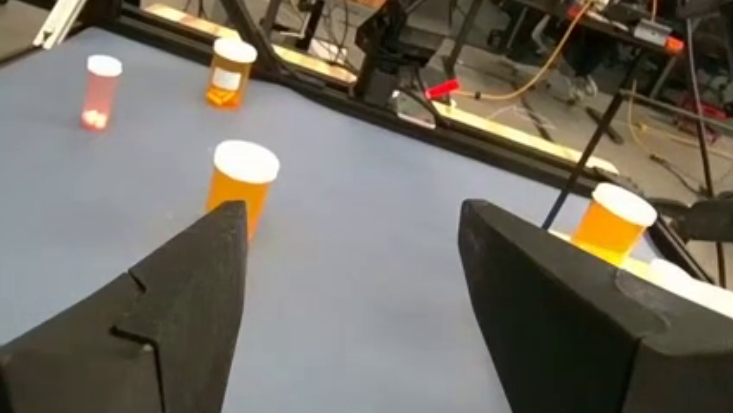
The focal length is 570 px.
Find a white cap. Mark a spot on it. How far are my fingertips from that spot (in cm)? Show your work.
Where the fingertips would meet: pixel (370, 229), depth ≈ 10.9 cm
White cap: pixel (246, 163), depth ≈ 39.1 cm
Ahead = object depth − fingertip depth = 39.1 − 10.9 = 28.2 cm
Right of the fingertips ≈ -5.8 cm
Down from the fingertips ≈ 0.2 cm
Total distance = √(ahead² + right² + down²) = √(28.2² + (-5.8)² + 0.2²) = 28.8 cm
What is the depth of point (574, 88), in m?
3.859
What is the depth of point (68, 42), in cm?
63.7
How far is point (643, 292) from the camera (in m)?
0.069
